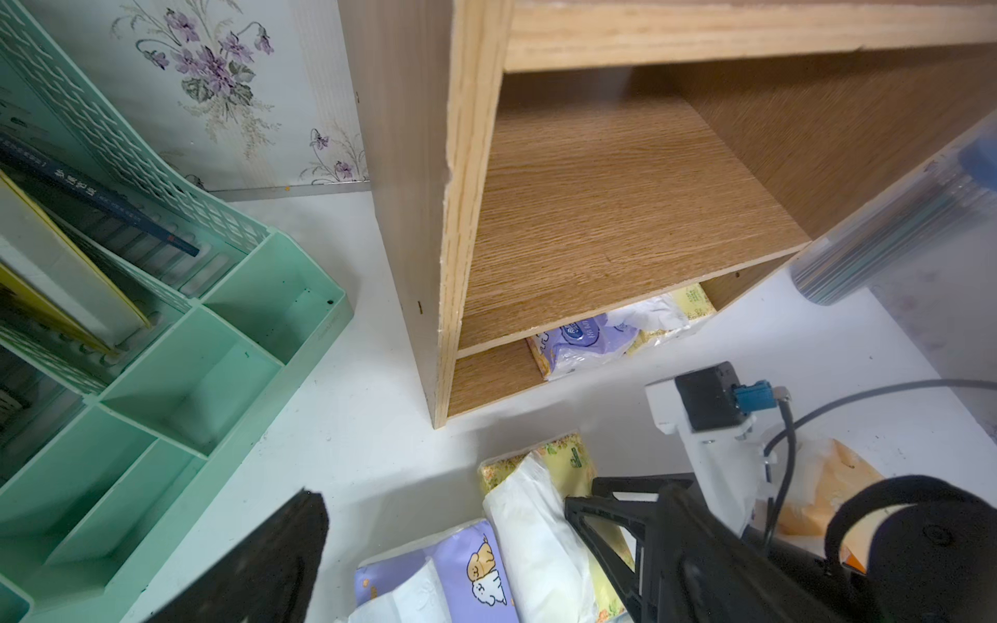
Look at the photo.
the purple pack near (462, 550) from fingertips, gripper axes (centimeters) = left: 2, down: 17 and forward: 9
